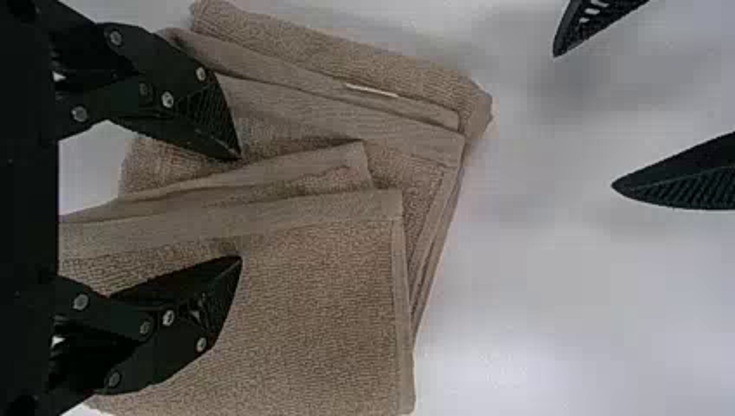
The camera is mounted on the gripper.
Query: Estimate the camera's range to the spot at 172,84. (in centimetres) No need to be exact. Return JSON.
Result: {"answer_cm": 15}
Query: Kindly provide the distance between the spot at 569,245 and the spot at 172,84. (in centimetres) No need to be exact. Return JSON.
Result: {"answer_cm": 26}
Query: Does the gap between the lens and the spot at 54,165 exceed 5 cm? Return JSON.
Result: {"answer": true}
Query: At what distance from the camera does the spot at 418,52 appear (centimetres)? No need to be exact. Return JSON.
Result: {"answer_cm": 23}
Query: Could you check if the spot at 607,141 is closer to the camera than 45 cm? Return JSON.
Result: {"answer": true}
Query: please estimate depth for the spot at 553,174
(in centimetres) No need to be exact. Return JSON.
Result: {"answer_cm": 26}
